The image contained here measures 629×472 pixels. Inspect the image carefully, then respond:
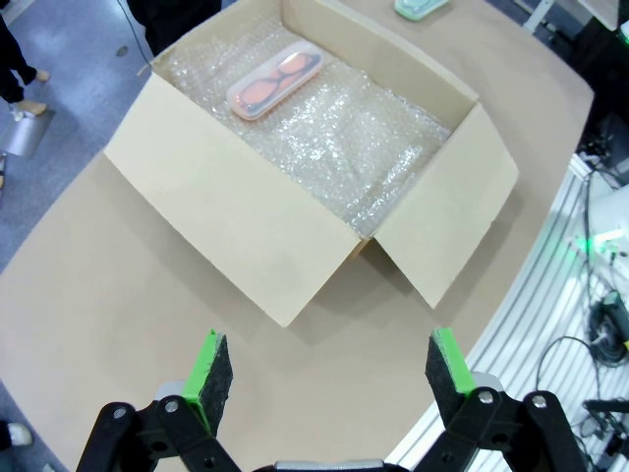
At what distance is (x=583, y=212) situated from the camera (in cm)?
65.9

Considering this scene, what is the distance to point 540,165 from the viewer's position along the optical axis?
520 millimetres

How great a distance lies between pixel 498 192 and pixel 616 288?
50.4 cm

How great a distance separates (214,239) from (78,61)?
2010 mm

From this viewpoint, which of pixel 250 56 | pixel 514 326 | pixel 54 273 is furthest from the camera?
pixel 514 326

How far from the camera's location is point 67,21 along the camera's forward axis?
165.0 cm

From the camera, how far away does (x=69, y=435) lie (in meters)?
0.359

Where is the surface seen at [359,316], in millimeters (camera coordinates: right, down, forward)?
(56, 94, 438)

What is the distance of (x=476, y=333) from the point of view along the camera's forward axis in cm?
44.1

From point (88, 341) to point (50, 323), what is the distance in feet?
0.242

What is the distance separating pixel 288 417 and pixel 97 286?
1.002 feet

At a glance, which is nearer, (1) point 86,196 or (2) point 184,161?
(2) point 184,161

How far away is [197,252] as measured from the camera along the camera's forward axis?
44.5 cm

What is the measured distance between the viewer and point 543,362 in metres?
0.576

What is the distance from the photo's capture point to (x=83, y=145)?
1.423 meters

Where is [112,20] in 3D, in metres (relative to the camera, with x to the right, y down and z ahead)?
(-1.243, -1.362, 1.639)

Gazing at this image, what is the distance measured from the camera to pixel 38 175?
1.380 meters

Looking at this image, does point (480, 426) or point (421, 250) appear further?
point (421, 250)

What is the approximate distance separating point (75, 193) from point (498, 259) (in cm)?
63.7

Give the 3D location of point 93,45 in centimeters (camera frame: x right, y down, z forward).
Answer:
(-129.8, -115.1, 158.4)

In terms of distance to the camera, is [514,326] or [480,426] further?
[514,326]

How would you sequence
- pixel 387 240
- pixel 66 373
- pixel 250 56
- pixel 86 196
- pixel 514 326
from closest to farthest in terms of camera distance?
1. pixel 387 240
2. pixel 66 373
3. pixel 86 196
4. pixel 250 56
5. pixel 514 326

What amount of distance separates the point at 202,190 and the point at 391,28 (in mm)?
469
